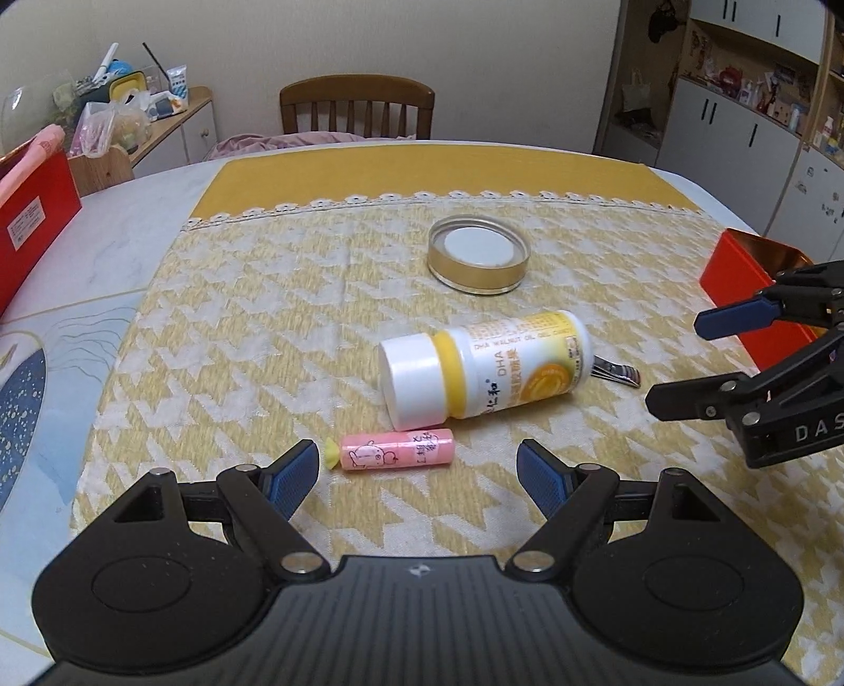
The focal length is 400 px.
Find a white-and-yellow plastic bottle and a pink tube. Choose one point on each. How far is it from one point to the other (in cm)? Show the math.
White-and-yellow plastic bottle: pixel (483, 369), depth ≈ 17.5 cm
Pink tube: pixel (396, 449), depth ≈ 17.4 cm
Difference in the image plane ≈ 5.3 cm
Depth difference = 17.5 − 17.4 = 0.1 cm
Straight-line distance = √(difference in the image plane² + depth difference²) = √(5.3² + 0.1²) = 5.3 cm
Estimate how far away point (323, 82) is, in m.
0.88
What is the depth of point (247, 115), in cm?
92.7
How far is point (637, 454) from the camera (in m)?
0.19
